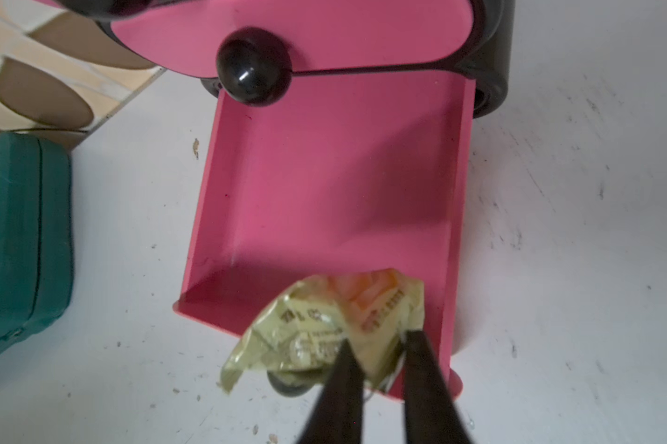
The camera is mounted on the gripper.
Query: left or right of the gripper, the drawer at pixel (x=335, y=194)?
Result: left
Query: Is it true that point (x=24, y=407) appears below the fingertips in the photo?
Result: yes
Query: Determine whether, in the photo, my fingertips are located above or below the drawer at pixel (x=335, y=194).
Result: below
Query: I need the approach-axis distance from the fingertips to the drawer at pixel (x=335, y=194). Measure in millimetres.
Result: 111
